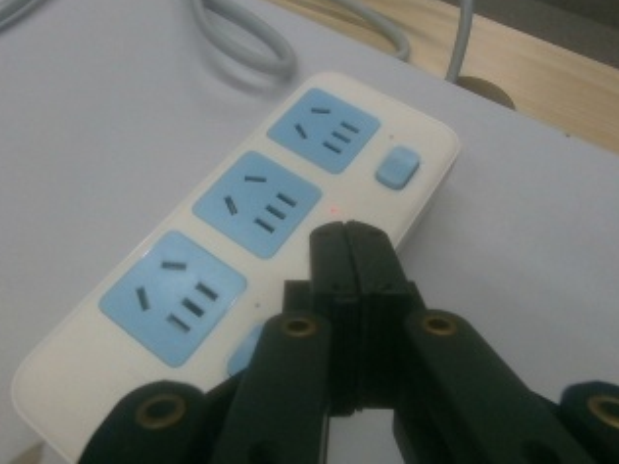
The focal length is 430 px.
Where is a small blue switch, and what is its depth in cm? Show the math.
Position in the image: (400, 163)
Edges: (384, 158), (410, 176)
Span in the image = √((410 − 384)² + (176 − 158)²) = 32 px
Physical span ≈ 1.2 cm
Distance from the camera = focal length × physical span ÷ span in the image = 430 × 1.2 ÷ 32 = 16.1 cm
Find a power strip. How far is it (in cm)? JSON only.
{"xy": [345, 157], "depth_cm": 16.0}
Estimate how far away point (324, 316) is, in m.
0.079
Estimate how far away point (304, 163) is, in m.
0.158
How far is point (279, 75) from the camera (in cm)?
22.3
